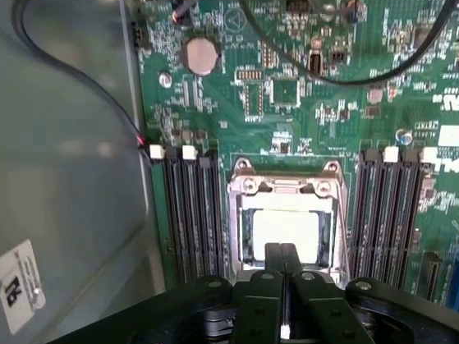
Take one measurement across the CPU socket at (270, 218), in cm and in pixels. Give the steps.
Actual size ~ 7.6 cm
Edges: (229, 217), (344, 221)
Apparent size = sqrt((344 - 229)**2 + (221 - 217)**2) = 115 px
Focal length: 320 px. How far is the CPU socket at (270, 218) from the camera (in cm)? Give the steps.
Distance from the camera = focal length * actual size / apparent size = 320 * 7.6 / 115 = 21.1 cm
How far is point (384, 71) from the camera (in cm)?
18.0
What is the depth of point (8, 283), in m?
0.11
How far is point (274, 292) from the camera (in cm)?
9.7
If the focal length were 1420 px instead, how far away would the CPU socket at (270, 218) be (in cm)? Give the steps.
Distance from the camera = focal length * actual size / apparent size = 1420 * 7.6 / 115 = 93.8 cm
